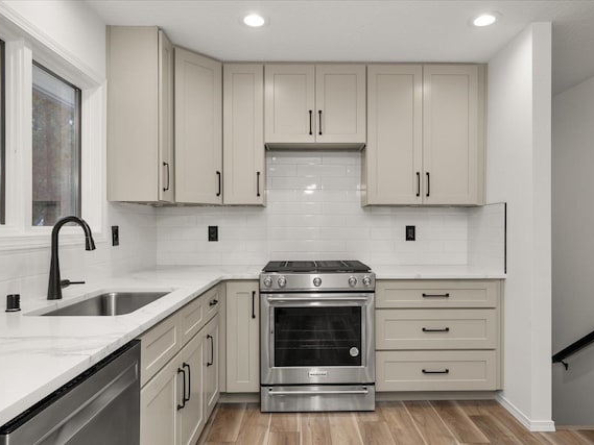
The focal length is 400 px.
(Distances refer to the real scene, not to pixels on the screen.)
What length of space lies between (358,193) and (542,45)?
1581 millimetres

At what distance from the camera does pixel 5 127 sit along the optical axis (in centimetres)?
179

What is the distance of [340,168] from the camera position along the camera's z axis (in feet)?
11.0

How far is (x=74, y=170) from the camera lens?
2399 millimetres

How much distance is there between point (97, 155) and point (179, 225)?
3.25 ft

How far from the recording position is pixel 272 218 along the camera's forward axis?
11.0 ft

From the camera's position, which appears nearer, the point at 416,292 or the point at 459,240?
the point at 416,292

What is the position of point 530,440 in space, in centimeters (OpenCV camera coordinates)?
(133, 124, 227)

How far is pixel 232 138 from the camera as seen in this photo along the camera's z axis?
3.01 meters

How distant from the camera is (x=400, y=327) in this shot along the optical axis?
2741mm

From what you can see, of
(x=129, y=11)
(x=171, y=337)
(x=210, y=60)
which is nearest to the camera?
(x=171, y=337)

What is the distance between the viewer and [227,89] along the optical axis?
3.00 m

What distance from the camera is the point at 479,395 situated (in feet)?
9.21

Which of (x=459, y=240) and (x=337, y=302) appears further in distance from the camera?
(x=459, y=240)

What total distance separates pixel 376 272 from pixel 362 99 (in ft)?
4.22

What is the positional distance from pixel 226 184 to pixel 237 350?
46.6 inches

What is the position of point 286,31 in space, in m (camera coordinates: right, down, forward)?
(-0.06, -1.21, 2.56)

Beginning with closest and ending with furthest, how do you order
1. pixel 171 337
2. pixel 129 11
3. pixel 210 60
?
pixel 171 337 < pixel 129 11 < pixel 210 60

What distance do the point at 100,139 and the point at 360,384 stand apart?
228 cm

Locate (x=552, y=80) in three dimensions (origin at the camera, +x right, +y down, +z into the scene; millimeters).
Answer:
(2138, -1186, 3336)

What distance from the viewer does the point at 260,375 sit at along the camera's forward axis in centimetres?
272

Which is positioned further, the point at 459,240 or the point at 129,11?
the point at 459,240

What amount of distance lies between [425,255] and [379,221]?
0.48 meters
